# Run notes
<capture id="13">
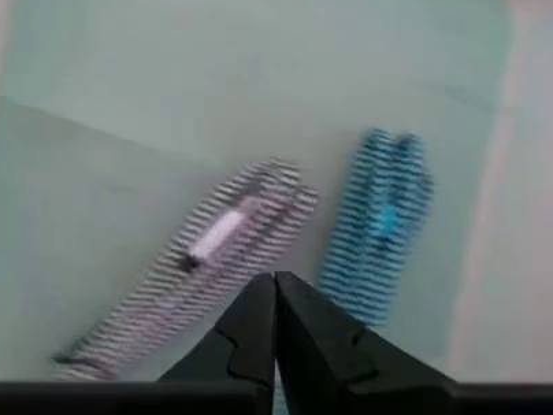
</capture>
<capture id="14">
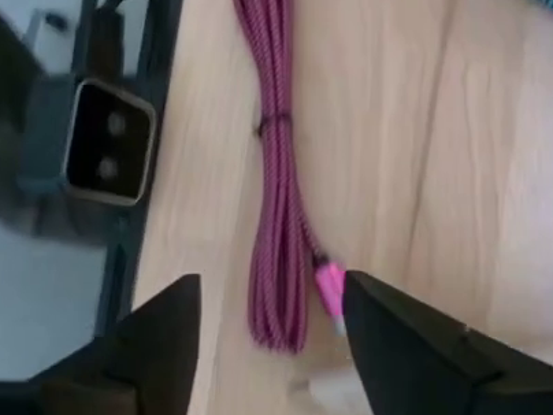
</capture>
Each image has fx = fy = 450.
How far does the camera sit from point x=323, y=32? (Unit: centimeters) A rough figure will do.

17 cm

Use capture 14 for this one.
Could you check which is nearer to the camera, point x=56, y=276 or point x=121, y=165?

Point x=121, y=165

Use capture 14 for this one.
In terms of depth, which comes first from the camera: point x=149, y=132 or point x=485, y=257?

Point x=485, y=257

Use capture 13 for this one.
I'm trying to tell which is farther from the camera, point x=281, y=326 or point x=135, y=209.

Point x=135, y=209

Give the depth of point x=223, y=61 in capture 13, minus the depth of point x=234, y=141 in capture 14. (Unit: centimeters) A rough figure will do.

-4 cm

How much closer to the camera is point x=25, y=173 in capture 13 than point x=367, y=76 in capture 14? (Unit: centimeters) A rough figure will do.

3 cm

